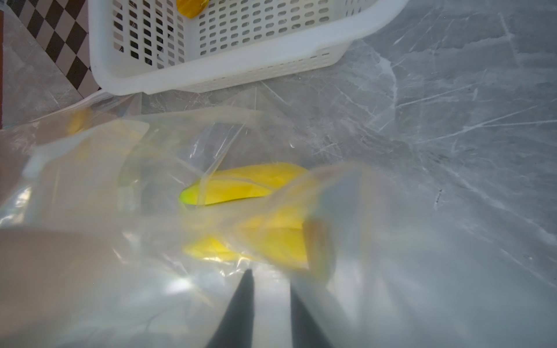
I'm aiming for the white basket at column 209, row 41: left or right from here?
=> left
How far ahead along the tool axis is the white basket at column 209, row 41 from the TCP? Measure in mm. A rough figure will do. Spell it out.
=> two hundred forty-seven millimetres
